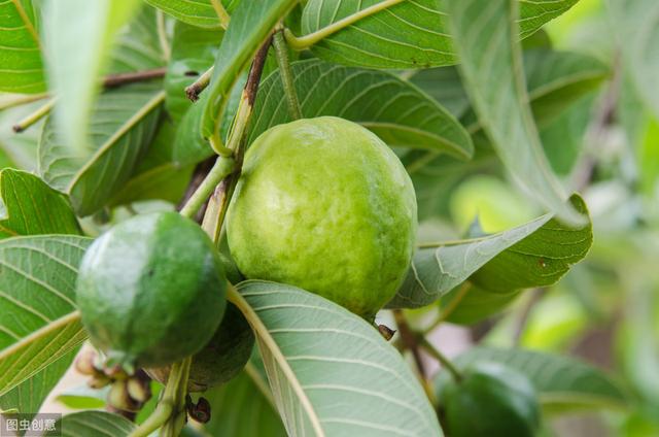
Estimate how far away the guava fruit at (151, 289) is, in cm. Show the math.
Edge pixels: (154, 212), (154, 367)
Actual size ≈ 4.5 cm
Size in the image = 367 - 212 = 155 px
Focal length ≈ 1280 px
Depth = focal length * actual size / size in the image = 1280 * 4.5 / 155 = 37.2 cm
